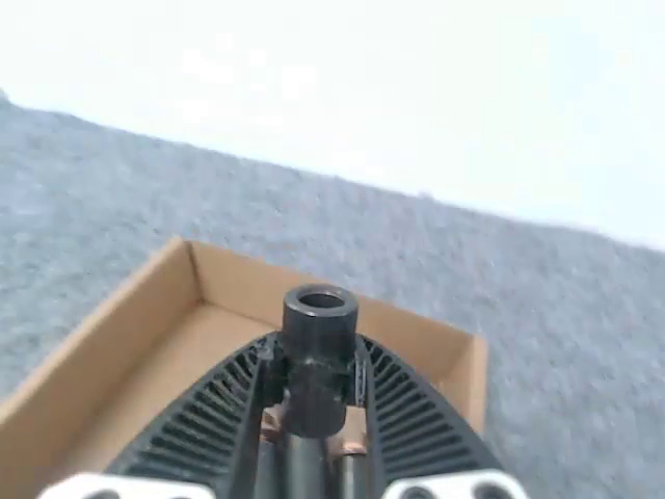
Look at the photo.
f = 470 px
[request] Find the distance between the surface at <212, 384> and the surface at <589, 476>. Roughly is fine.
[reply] Looks like 19 cm.
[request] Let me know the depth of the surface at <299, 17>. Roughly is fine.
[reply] The camera is 31 cm from the surface at <299, 17>.
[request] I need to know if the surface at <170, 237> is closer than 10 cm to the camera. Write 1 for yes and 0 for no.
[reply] 0
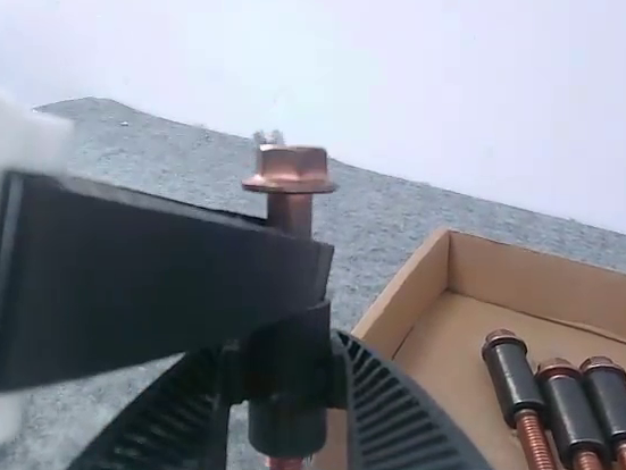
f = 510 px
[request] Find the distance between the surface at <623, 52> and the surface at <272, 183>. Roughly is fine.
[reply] Looks like 35 cm.
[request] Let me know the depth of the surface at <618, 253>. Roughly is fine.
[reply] The camera is 36 cm from the surface at <618, 253>.
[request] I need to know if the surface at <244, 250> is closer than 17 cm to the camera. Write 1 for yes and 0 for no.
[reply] 1
